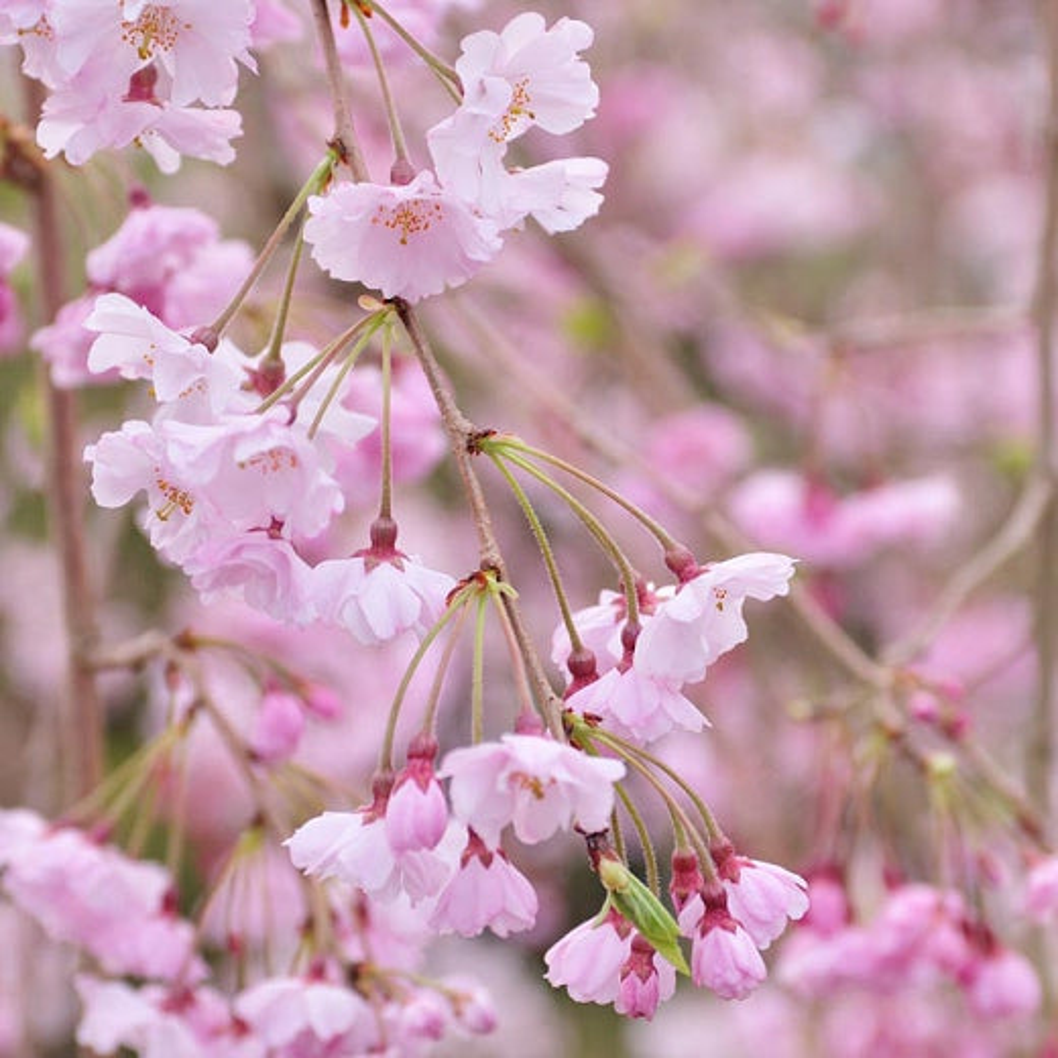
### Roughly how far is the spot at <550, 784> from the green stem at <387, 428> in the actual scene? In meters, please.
0.056 m.

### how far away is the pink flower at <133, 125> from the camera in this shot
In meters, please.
0.403 m.

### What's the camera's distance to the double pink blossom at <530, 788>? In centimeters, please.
35.8 cm.

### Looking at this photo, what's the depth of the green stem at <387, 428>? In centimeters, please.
36.8 cm.

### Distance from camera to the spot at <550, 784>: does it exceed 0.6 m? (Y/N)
N.

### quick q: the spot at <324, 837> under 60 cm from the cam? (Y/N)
Y.

